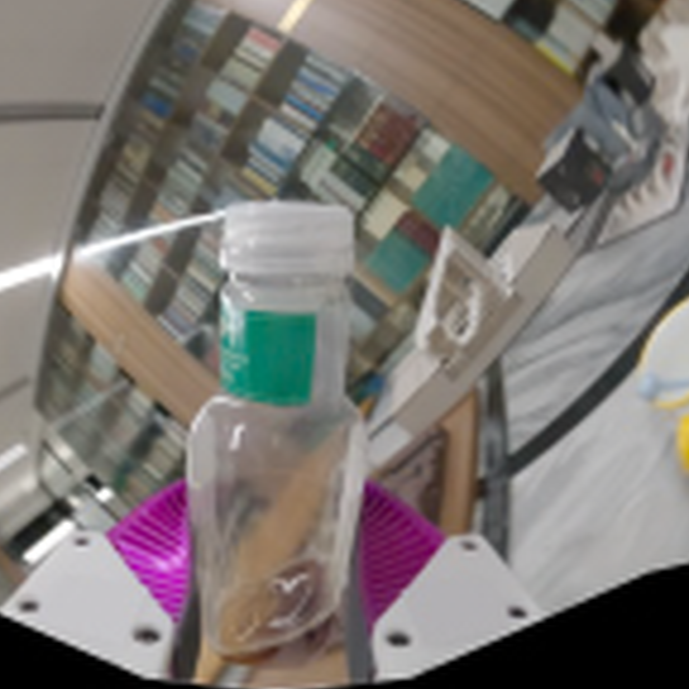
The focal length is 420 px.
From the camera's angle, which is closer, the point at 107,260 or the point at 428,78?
the point at 428,78

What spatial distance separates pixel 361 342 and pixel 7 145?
2.710 m

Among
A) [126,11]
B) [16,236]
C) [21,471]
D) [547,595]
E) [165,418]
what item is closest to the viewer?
[547,595]

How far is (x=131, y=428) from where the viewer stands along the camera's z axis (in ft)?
12.006

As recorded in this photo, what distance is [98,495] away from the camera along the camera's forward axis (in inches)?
206.98

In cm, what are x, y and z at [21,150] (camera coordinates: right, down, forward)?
(-212.2, -129.2, 194.6)

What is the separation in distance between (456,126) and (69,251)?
317.0cm

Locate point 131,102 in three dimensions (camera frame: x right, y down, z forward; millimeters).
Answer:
(-1474, -1738, 2348)

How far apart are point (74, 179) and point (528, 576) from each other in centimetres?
355.2

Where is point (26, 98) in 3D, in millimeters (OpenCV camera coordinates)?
(-1941, -1547, 1692)

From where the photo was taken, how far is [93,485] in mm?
5384

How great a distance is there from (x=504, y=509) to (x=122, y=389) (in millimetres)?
3787

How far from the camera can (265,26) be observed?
1.946 m

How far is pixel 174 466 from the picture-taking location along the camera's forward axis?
3653 millimetres

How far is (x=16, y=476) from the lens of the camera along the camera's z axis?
4.778m

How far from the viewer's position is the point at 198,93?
222.5 centimetres

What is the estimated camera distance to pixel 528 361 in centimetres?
70.2

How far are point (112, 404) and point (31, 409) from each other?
1805 millimetres

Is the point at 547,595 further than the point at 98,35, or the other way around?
the point at 98,35

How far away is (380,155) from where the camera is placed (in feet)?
7.014

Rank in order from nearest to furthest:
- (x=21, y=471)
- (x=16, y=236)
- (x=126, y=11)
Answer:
(x=126, y=11) < (x=16, y=236) < (x=21, y=471)

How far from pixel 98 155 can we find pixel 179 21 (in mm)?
1191

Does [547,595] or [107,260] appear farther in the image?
[107,260]
